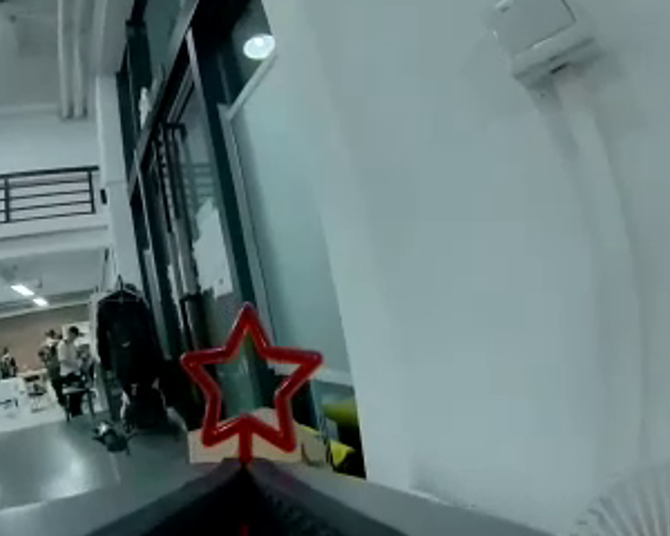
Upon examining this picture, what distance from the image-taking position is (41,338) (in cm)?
346.5

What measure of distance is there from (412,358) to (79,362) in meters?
4.318

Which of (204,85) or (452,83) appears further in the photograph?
(204,85)

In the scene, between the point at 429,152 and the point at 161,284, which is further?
the point at 161,284

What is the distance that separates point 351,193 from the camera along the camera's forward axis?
1.647 ft

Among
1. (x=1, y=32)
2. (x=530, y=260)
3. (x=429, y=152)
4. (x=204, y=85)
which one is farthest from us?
(x=1, y=32)

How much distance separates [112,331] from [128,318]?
174 mm

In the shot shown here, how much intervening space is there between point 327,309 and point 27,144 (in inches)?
189.00

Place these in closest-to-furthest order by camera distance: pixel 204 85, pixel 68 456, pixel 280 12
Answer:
pixel 280 12, pixel 204 85, pixel 68 456

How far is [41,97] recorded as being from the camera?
331.5cm

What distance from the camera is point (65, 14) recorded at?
2582mm

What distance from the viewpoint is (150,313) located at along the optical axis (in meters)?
2.654

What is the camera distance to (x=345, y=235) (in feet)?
1.693

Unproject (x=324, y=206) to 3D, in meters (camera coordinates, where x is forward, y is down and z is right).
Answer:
(0.535, -0.096, -0.014)

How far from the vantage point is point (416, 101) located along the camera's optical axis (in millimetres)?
415

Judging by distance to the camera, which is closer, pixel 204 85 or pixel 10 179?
pixel 204 85

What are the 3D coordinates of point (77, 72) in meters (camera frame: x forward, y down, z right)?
(3.251, -2.679, -3.153)

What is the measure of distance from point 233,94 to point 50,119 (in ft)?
12.967

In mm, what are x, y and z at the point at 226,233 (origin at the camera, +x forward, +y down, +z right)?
(1463, -162, -480)

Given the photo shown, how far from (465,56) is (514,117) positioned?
0.302 feet

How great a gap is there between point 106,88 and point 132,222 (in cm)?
191.7

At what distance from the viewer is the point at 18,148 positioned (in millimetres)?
3110

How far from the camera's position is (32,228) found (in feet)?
10.095
